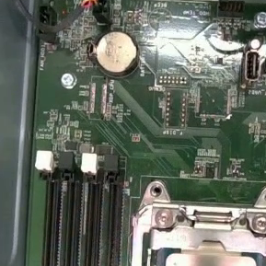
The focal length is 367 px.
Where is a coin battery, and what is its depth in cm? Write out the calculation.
Position in the image: (116, 52)
Edge pixels: (100, 35), (132, 72)
Span in pixels = √((132 − 100)² + (72 − 35)²) = 49 px
Physical span ≈ 2.3 cm
Depth = focal length × physical span / span in pixels = 367 × 2.3 / 49 = 17.2 cm
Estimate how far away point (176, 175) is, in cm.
18.0
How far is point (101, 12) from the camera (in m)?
0.17
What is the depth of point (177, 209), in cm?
17.4
